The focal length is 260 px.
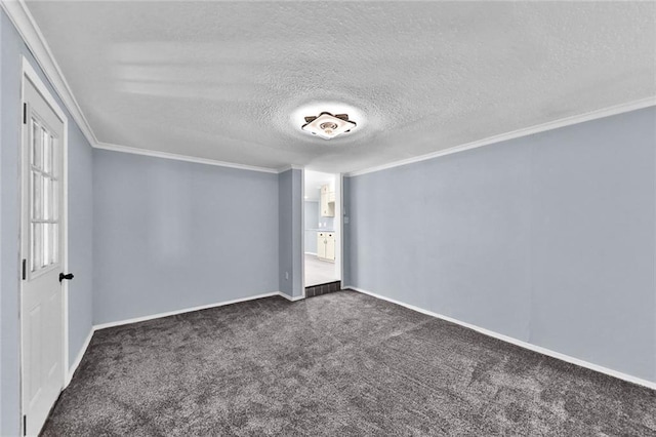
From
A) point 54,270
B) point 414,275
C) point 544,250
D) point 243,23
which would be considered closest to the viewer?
point 243,23

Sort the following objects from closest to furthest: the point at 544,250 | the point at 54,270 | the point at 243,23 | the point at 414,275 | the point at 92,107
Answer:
the point at 243,23 < the point at 54,270 < the point at 92,107 < the point at 544,250 < the point at 414,275

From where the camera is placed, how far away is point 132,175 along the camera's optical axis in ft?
11.6

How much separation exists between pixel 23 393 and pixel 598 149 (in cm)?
445

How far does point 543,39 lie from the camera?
1508mm

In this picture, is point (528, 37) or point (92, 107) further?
point (92, 107)

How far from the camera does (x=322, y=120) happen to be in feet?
7.82

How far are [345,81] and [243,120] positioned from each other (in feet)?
3.96

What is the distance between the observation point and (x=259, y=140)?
3.19m

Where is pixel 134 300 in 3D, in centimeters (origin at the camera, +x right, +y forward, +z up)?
(-257, 351, -108)

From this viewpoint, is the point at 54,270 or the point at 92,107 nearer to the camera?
the point at 54,270

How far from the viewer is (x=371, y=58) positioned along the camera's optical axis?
1.66m

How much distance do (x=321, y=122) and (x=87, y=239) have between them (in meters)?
2.86

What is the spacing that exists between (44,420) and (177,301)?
2128mm

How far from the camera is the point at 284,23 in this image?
1.36 m

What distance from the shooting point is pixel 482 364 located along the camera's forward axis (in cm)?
249

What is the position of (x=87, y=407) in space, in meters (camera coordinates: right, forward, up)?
(-1.73, 1.90, -1.36)

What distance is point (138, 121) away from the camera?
2635 mm

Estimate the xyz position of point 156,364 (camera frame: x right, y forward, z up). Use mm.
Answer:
(-1612, 2480, -1372)

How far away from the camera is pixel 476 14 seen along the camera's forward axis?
1322 millimetres

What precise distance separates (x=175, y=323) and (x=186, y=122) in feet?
8.33

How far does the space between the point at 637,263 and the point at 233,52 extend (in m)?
3.51
